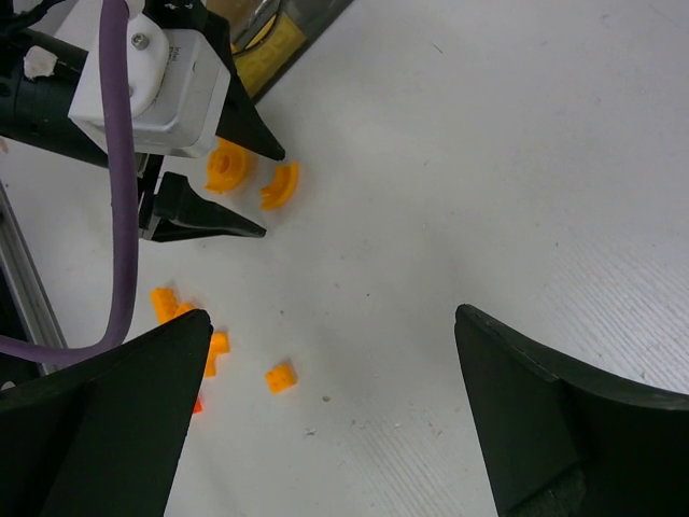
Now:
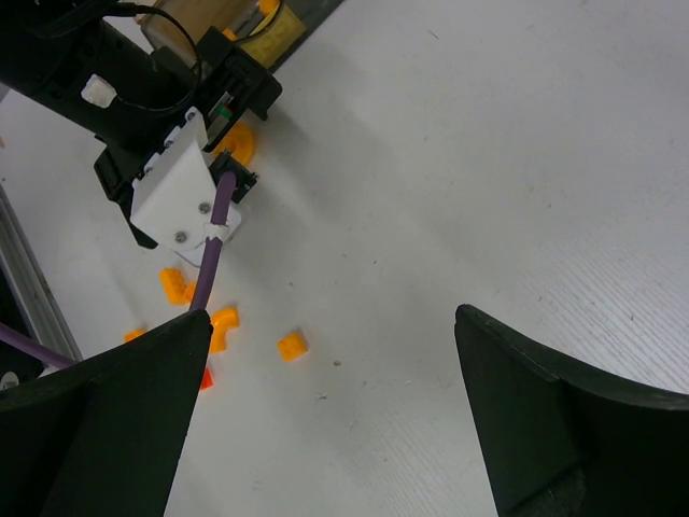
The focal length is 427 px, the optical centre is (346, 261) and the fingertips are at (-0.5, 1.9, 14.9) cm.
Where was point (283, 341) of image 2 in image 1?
[271, 372]
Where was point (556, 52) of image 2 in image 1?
[570, 72]
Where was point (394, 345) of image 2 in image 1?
[385, 383]
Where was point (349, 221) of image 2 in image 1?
[342, 249]
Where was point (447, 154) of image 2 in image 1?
[448, 180]
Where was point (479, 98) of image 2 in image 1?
[485, 120]
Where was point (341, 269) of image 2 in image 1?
[333, 300]
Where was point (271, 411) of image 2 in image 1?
[259, 444]
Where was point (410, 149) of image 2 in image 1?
[409, 173]
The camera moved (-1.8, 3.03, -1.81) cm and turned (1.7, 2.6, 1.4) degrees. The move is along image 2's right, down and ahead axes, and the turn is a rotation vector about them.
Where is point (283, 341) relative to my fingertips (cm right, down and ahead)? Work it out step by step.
In image 1: (271, 372)
Lens distortion: small
With the camera's turn undone = (271, 372) rotated by (-1.7, -2.6, -1.4) degrees = (253, 389)
Shift in y = 389 - 341 = 48 px
Pixels from centre = 389 - 261 = 128 px
Depth = (focal length * move down - pixels from centre * move ahead) / shift = (427 * 3.03 - 128 * (-1.81)) / 48 = (1293.81 - (-231.68)) / 48 = 1525.49 / 48 = 31.8 cm
Right of the camera = (x - centre x) * depth / focal length = (283 - 346) * 31.8 / 427 = -4.7 cm
Down from the camera = (y - centre y) * depth / focal length = (341 - 261) * 31.8 / 427 = 6.0 cm
From the fingertips = (right, down, depth) - fingertips = (-4.7, 6.0, 31.8) - (-0.5, 1.9, 14.9) = (-4.2, 4.1, 16.9) cm
Would closing now pinch that exact spot? no
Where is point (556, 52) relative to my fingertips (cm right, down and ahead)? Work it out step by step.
In image 1: (570, 72)
Lens distortion: small
With the camera's turn undone = (570, 72) rotated by (-1.7, -2.6, -1.4) degrees = (539, 86)
Shift in y = 86 - 52 = 34 px
Pixels from centre = 86 - 261 = -175 px
Depth = (focal length * move down - pixels from centre * move ahead) / shift = (427 * 3.03 - (-175) * (-1.81)) / 34 = (1293.81 - 316.75) / 34 = 977.06 / 34 = 28.7 cm
Right of the camera ~ 14.2 cm
Down from the camera ~ -14.2 cm
From the fingertips = (right, down, depth) - fingertips = (14.2, -14.2, 28.7) - (-0.5, 1.9, 14.9) = (14.7, -16.1, 13.8) cm
Would closing now pinch that exact spot? no
